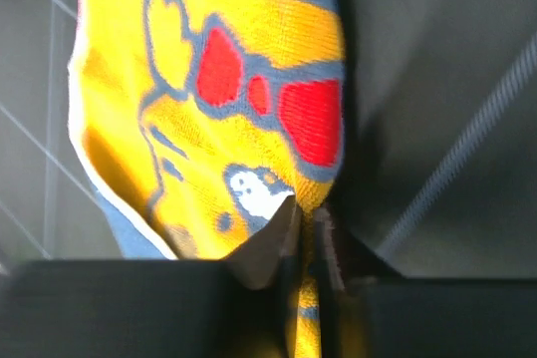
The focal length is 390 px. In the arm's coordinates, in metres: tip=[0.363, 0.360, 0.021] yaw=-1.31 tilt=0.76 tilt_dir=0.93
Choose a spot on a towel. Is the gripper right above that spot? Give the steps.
Towel: at (207, 70)
Spot straight below the gripper: (313, 202)
Offset right in the image: about -0.040 m
Offset up in the image: about 0.050 m
Image right, in the arm's axes = (cos(yaw), sin(yaw)) = (cos(-1.31), sin(-1.31)) = (0.258, -0.966)
Image up, in the arm's axes = (-sin(yaw), cos(yaw)) = (0.966, 0.258)
Move = offset right * image right + offset up * image up = -0.040 * (0.258, -0.966) + 0.050 * (0.966, 0.258) = (0.038, 0.052) m
Goal = tip + move = (0.363, 0.360) + (0.038, 0.052) = (0.401, 0.412) m
Distance to move = sqrt(0.038^2 + 0.052^2) = 0.064 m
Lined up (within 0.02 m)? 0.064 >= 0.02, so no
